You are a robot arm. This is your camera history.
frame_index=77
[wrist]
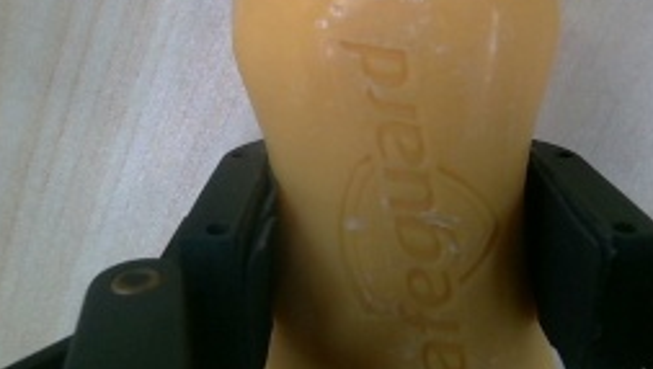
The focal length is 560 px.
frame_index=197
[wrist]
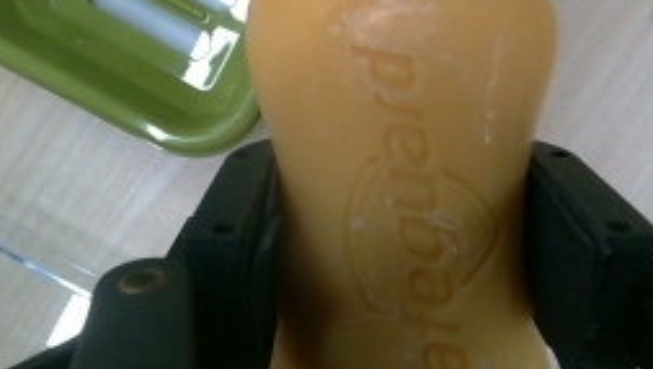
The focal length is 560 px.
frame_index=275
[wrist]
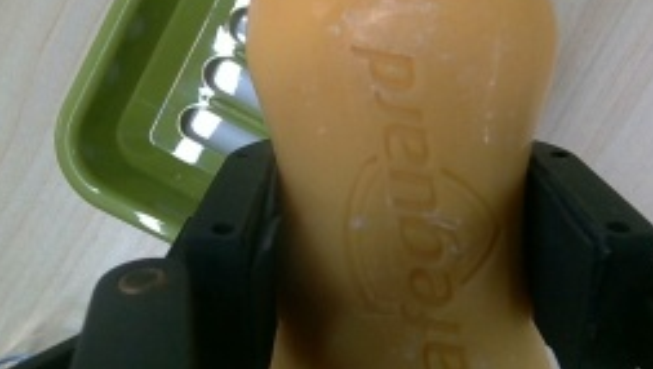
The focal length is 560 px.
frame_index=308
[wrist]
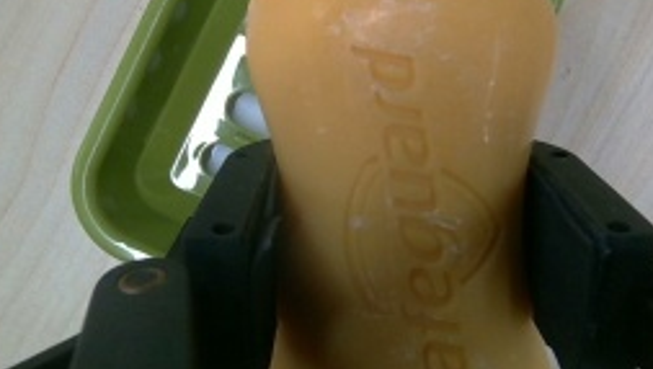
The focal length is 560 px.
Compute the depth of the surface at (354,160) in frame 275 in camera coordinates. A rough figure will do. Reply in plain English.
Around 0.08m.
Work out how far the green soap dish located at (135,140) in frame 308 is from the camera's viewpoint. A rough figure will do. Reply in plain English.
Approximately 0.15m.
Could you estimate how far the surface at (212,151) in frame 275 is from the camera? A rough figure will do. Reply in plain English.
Depth: 0.18m.
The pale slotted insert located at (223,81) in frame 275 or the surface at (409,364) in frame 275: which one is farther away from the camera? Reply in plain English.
That would be the pale slotted insert located at (223,81) in frame 275.
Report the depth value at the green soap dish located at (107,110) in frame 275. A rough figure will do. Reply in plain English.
0.16m from the camera.
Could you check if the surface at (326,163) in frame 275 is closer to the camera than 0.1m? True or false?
True
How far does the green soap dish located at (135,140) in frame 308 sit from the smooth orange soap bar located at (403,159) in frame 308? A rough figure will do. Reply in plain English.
The distance is about 0.10m.
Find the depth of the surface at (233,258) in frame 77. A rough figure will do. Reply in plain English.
It's roughly 0.07m from the lens.
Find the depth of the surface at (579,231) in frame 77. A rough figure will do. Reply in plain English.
Around 0.07m.
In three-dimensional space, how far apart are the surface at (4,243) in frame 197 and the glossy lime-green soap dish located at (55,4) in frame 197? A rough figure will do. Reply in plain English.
Just about 0.08m.
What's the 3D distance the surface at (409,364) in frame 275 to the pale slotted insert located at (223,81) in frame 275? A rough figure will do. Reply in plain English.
I get 0.12m.
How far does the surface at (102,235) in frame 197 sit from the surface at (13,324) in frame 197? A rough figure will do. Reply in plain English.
Approximately 0.04m.
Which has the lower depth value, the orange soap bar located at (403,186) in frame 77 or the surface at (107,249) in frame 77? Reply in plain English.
The orange soap bar located at (403,186) in frame 77, it seems.
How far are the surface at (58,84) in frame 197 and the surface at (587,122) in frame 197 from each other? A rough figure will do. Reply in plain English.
~0.17m
